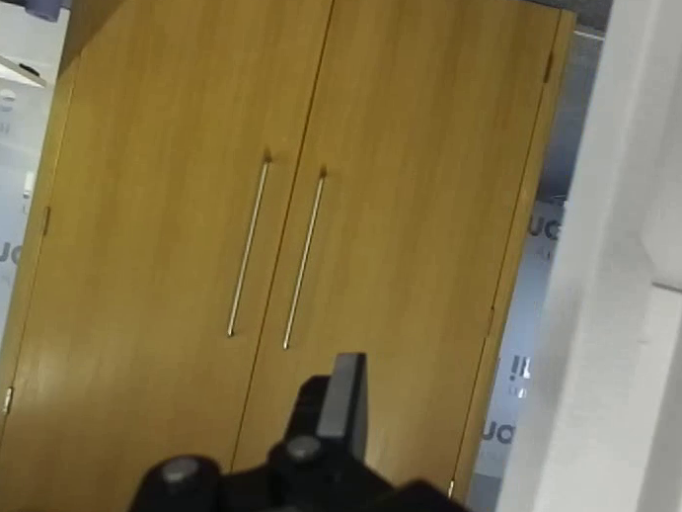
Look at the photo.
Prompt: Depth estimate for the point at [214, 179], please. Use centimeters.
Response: roughly 256.1 centimeters

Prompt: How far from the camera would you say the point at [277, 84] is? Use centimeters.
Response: roughly 256.3 centimeters

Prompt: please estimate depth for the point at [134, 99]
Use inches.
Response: roughly 101.9 inches

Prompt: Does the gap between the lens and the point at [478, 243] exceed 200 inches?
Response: no

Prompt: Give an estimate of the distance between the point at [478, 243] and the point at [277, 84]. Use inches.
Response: roughly 37.2 inches

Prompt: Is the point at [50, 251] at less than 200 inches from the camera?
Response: yes

